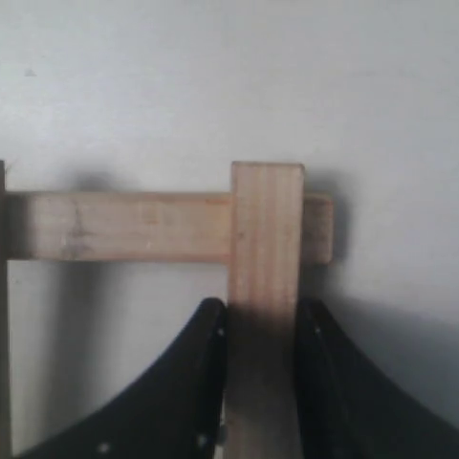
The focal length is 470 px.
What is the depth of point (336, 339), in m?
0.090
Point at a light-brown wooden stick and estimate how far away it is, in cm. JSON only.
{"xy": [268, 190], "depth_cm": 10.2}
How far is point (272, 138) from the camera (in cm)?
12.8
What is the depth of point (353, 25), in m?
0.123
